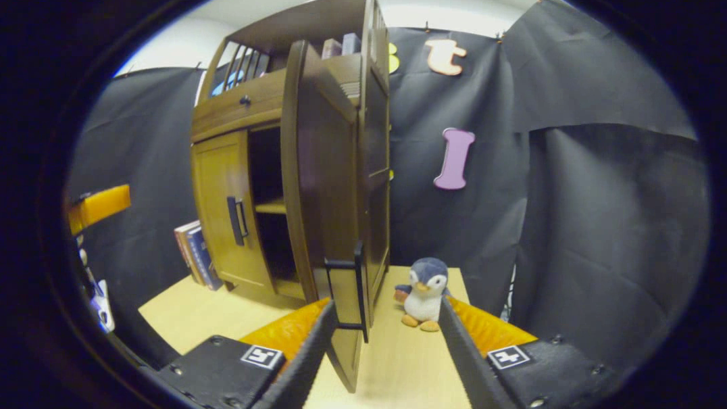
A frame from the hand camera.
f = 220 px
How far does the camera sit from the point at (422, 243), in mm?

987

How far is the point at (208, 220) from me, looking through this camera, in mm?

549

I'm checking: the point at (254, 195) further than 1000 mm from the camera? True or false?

false

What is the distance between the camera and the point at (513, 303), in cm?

72.9

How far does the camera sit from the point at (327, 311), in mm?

126

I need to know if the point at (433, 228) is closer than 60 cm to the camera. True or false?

false

